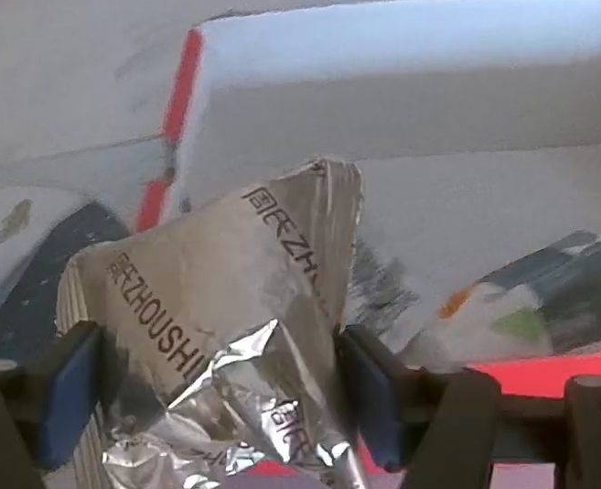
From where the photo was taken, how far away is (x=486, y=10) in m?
0.343

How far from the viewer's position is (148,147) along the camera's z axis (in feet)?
1.525

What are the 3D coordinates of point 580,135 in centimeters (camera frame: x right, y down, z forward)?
(17.7, -6.4, 40.1)

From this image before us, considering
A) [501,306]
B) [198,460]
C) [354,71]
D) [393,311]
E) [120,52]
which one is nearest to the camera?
[198,460]

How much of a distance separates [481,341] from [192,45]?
21.0 centimetres

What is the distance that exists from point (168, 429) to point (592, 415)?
0.072 m

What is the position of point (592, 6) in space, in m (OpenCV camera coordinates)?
(0.163, -0.125, 0.334)

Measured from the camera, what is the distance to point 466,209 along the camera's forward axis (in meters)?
0.389

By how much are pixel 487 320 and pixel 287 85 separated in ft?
0.594

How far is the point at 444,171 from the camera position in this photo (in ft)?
1.343

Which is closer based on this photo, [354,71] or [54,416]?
[54,416]

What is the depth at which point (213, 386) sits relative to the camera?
119 millimetres

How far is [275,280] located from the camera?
0.425 feet

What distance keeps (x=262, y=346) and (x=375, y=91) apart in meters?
0.288

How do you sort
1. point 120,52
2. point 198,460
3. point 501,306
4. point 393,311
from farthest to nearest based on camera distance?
point 120,52, point 393,311, point 501,306, point 198,460

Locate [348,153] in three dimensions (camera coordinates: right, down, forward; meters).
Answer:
(0.030, -0.056, 0.420)

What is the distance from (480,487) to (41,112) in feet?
1.694

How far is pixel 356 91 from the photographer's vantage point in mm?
386

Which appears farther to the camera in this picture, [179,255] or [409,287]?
[409,287]

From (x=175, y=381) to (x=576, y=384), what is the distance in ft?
0.223

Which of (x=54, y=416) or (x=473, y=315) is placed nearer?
(x=54, y=416)

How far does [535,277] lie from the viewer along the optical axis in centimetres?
29.1

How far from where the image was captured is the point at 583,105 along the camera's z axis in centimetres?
38.3
